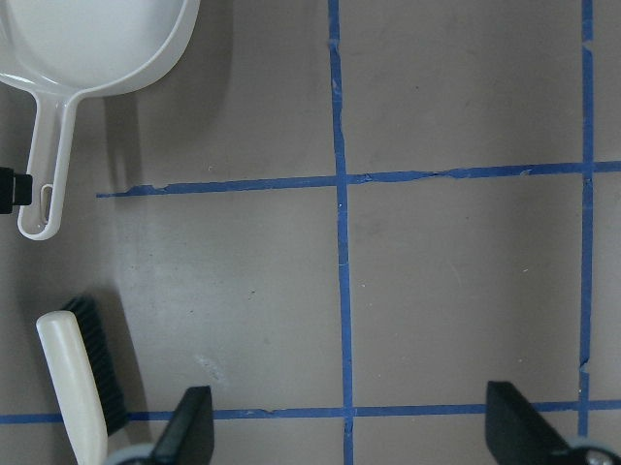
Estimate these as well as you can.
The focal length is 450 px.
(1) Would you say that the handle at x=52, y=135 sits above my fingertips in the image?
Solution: yes
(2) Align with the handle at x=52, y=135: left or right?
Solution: left
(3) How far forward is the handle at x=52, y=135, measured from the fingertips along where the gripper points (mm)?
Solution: approximately 246 millimetres
